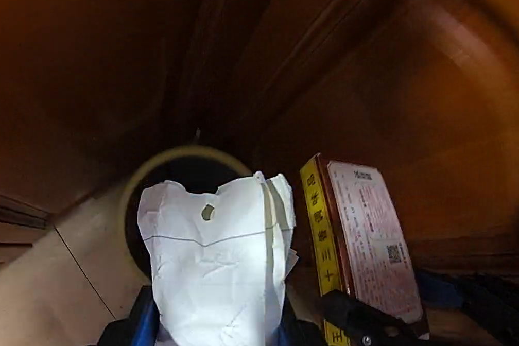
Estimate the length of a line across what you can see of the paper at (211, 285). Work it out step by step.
Actual size ≈ 4.4 cm
Opposite edges: (152, 291), (285, 279)
Size in pixels = √((285 − 152)² + (291 − 279)²) = 134 px
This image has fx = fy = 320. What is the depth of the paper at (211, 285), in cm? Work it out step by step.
Distance = focal length × actual size ÷ size in pixels = 320 × 4.4 ÷ 134 = 10.5 cm
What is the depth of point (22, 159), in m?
0.246
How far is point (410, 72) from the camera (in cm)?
18.0
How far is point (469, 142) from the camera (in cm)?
16.6
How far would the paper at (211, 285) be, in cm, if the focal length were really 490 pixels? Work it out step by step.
Distance = focal length × actual size ÷ size in pixels = 490 × 4.4 ÷ 134 = 16.1 cm
